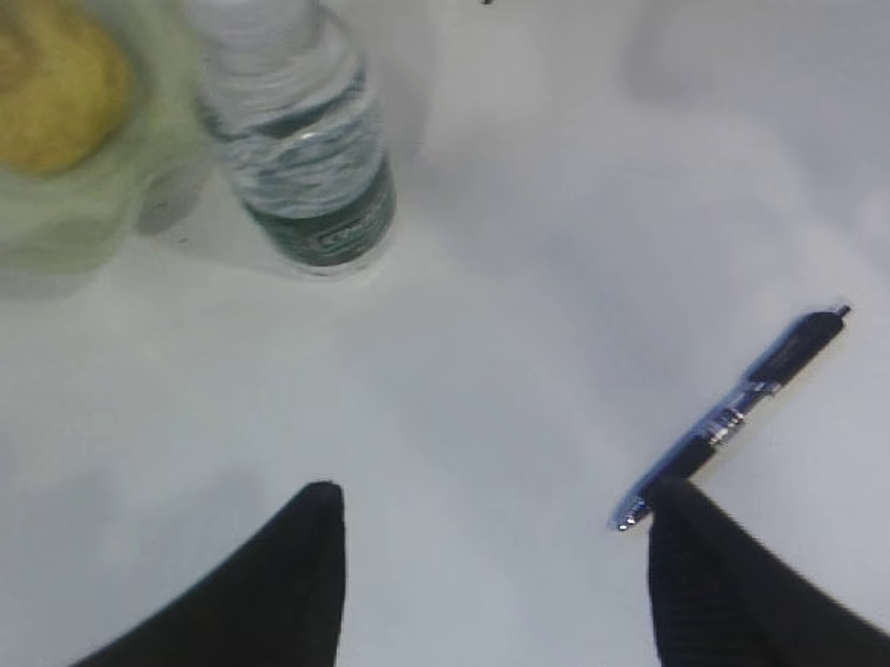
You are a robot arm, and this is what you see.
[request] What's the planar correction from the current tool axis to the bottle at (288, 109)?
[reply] 6.2 centimetres left, 5.7 centimetres up
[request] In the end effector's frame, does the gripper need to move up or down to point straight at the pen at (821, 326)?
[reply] down
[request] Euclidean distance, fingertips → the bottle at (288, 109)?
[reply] approximately 15.7 centimetres
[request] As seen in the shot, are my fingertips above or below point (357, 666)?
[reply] above
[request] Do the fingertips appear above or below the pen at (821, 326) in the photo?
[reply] below
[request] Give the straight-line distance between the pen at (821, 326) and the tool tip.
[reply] approximately 26.7 centimetres
